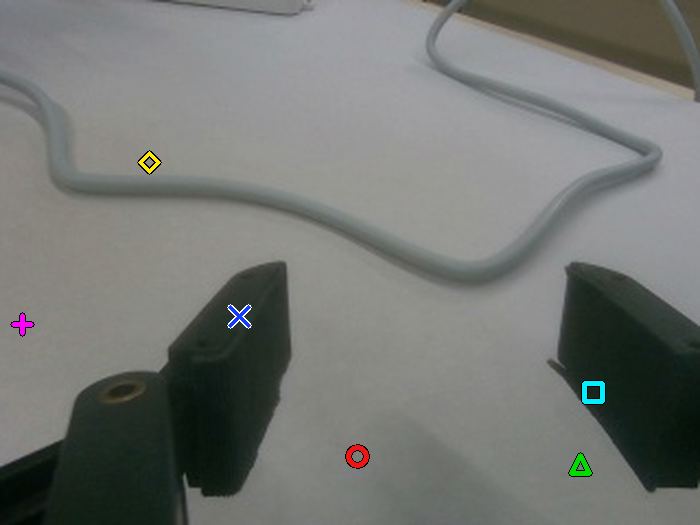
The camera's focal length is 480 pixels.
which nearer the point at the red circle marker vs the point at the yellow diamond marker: the point at the red circle marker
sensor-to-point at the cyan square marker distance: 8.4 cm
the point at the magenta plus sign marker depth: 15.5 cm
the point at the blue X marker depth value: 8.0 cm
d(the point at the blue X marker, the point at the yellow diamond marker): 16.8 cm
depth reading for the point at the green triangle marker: 12.9 cm
